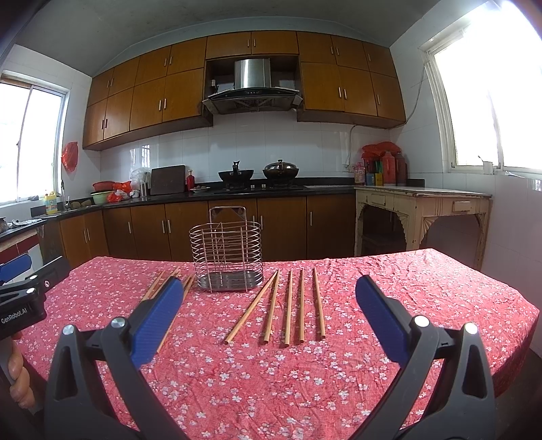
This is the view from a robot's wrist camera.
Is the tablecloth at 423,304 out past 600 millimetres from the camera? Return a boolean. false
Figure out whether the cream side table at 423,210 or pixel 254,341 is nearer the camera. pixel 254,341
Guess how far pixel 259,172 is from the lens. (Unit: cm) 205.0 centimetres
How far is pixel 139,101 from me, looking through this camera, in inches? 59.8 inches
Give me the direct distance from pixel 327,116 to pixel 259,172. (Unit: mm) 877 millimetres
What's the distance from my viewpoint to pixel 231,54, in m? 1.471 metres
